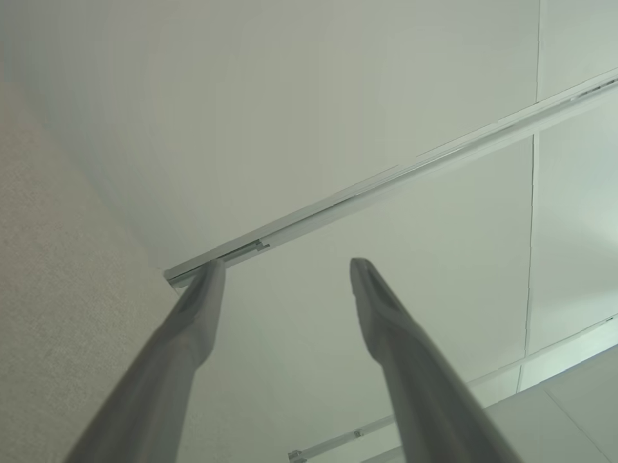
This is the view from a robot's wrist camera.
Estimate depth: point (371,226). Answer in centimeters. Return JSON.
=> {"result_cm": 85.0}
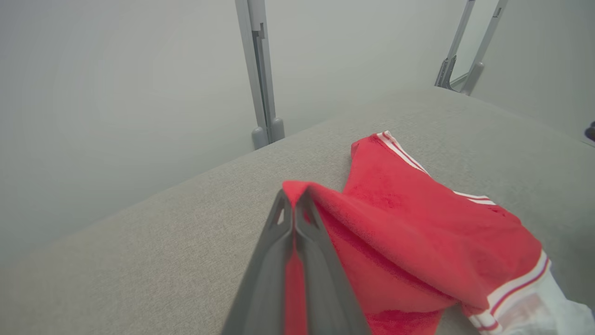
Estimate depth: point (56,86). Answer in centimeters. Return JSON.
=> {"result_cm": 38.2}
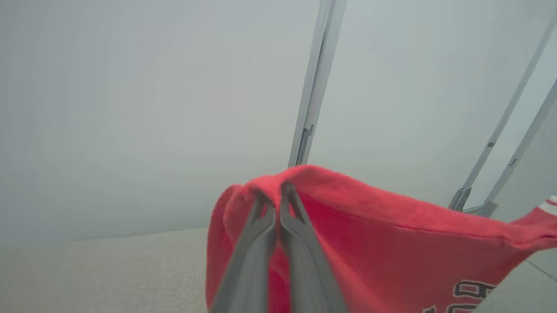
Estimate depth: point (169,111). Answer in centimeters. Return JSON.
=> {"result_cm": 55.3}
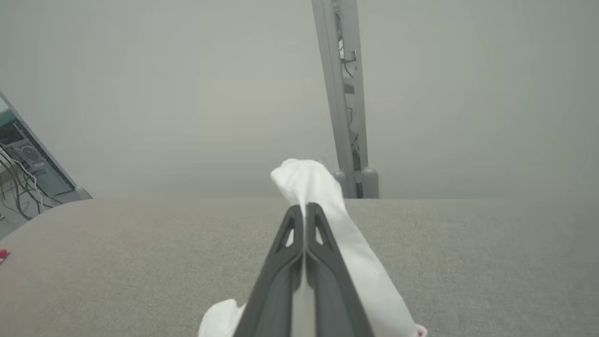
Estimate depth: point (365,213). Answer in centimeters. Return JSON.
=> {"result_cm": 33.9}
